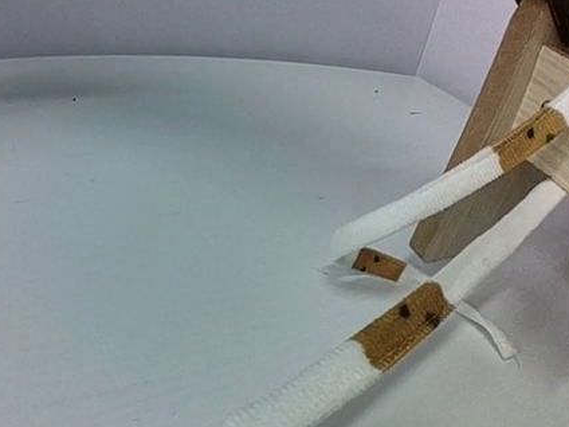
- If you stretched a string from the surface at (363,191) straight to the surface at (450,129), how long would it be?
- Around 10.2 inches.
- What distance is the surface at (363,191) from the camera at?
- Close to 12.3 inches.
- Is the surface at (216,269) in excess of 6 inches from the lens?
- yes
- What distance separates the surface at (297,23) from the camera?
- The camera is 22.7 inches from the surface at (297,23).
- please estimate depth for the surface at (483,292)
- That's 9.7 inches.
